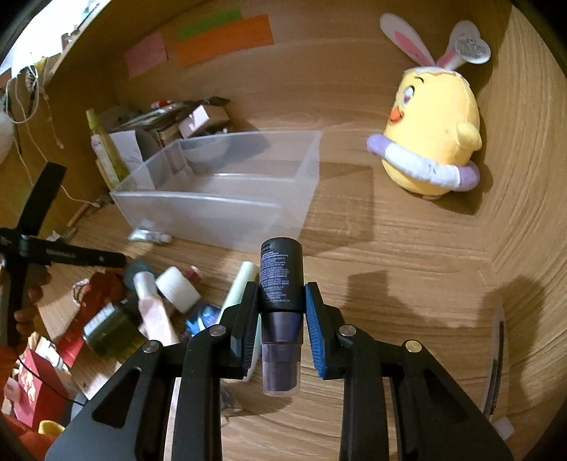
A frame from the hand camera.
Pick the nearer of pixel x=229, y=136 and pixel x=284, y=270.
Pixel x=284, y=270, by the look of it.
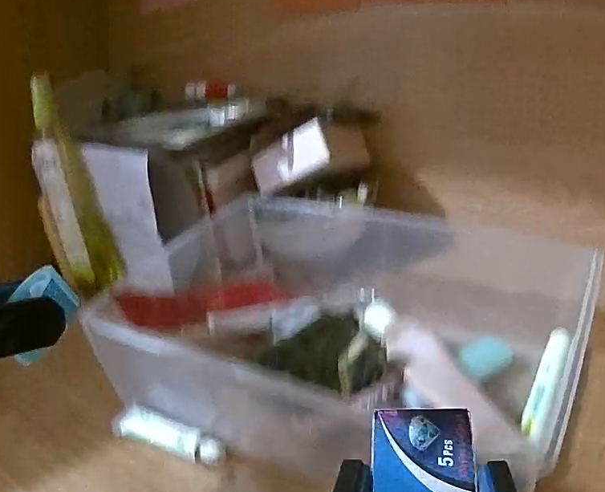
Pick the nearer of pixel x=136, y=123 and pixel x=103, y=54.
Pixel x=136, y=123, by the look of it.
